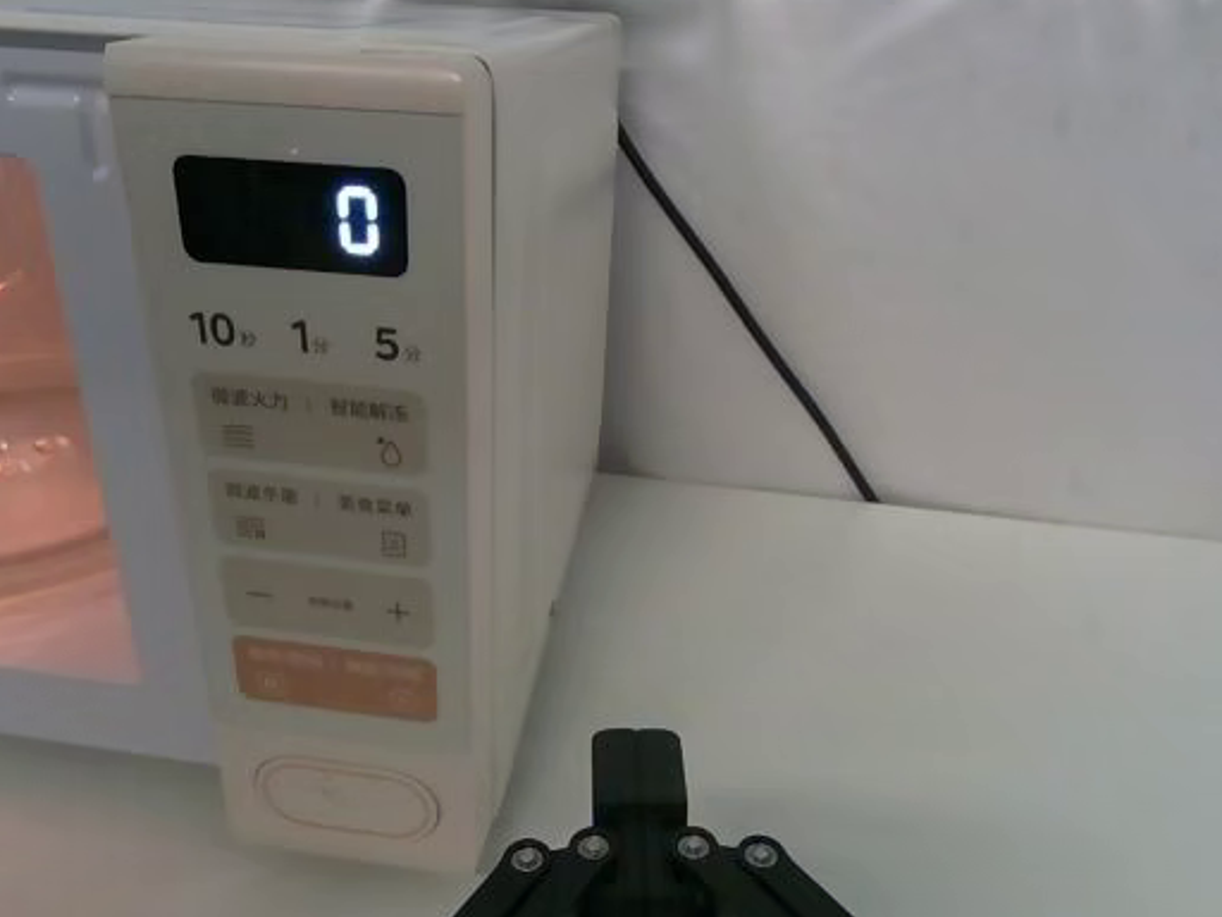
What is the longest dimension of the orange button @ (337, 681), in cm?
6
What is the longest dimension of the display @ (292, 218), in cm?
5
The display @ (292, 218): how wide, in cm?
2
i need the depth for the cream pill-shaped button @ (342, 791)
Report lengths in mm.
285
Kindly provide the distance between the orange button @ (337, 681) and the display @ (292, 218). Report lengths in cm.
13
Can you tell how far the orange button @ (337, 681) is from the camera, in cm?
26
